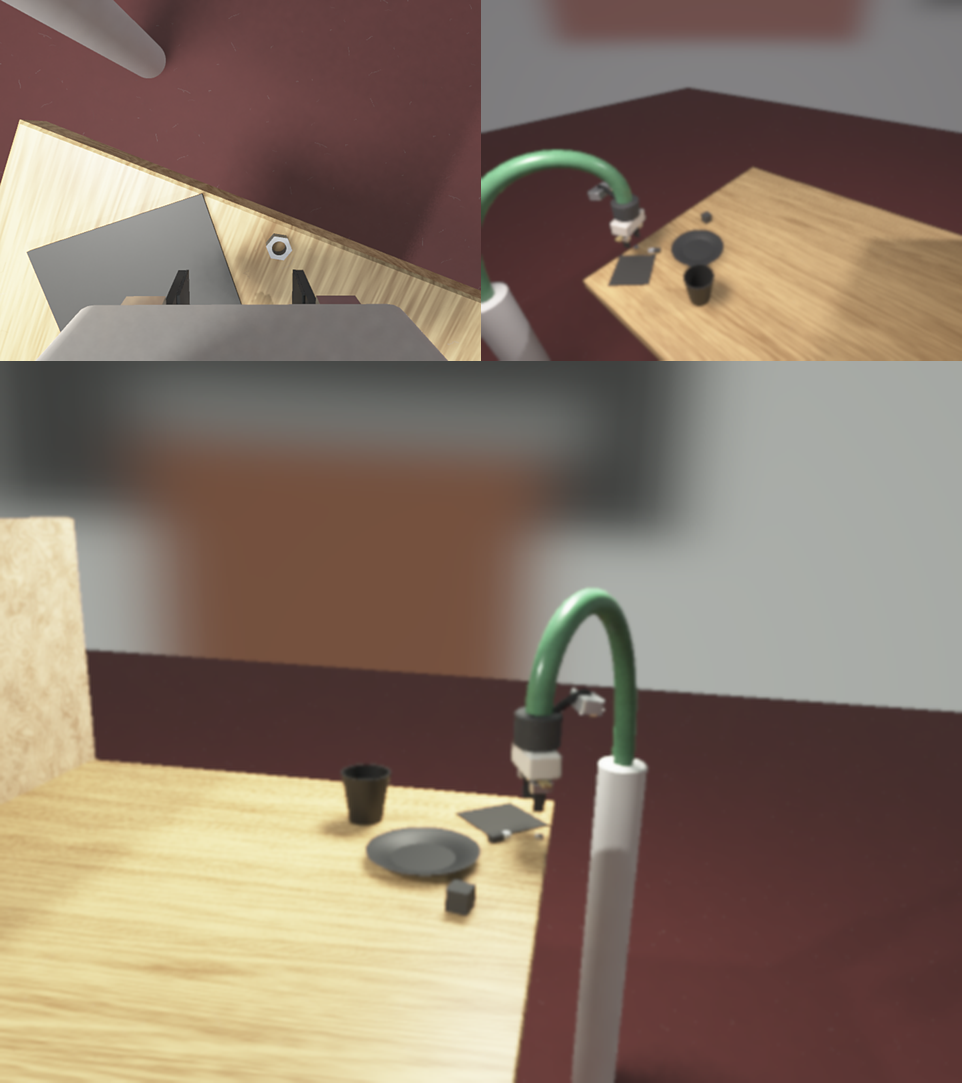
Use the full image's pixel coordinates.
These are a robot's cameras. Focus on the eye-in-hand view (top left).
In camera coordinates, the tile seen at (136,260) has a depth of 0.200 meters.
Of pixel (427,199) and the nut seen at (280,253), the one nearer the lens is the nut seen at (280,253).
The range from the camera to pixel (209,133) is 0.889 meters.
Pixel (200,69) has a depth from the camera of 0.869 meters.
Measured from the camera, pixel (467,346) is 0.205 meters away.
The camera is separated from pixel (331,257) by 0.200 meters.
